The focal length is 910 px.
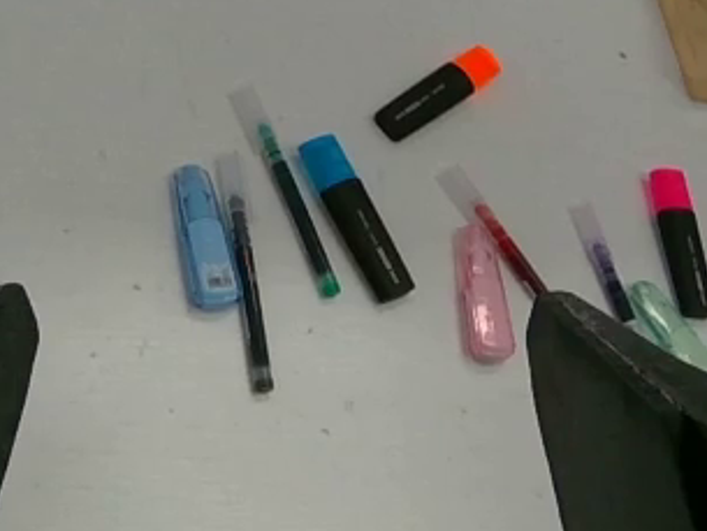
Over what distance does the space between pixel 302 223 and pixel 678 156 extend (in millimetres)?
305

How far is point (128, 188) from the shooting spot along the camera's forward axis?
1.618 feet

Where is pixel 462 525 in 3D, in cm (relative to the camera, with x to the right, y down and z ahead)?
(5.5, 13.2, 47.5)

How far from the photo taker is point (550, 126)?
2.065 feet

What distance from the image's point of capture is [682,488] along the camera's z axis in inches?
3.53

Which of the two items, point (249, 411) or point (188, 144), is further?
point (188, 144)

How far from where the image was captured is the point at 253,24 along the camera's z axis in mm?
578

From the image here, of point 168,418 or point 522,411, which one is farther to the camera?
point 522,411

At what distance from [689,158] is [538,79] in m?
0.125

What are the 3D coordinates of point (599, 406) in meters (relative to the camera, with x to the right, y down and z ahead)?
(0.030, 0.017, 0.115)

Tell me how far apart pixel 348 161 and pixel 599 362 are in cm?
44.7

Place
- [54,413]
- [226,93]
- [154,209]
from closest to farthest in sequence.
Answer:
[54,413]
[154,209]
[226,93]

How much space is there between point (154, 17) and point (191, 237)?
16.1 cm

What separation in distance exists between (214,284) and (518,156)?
0.241m

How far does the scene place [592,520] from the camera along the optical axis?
120mm

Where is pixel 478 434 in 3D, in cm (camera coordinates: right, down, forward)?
(6.7, 9.1, 50.2)

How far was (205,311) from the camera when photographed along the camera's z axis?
47.6 cm

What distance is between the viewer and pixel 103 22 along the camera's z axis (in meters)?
0.537

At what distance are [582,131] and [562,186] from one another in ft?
0.183

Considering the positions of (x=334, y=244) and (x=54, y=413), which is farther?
(x=334, y=244)

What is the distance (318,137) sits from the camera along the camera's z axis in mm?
537

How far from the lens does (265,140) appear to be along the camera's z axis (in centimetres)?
53.5

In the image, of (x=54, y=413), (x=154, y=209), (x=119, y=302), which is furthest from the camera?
(x=154, y=209)
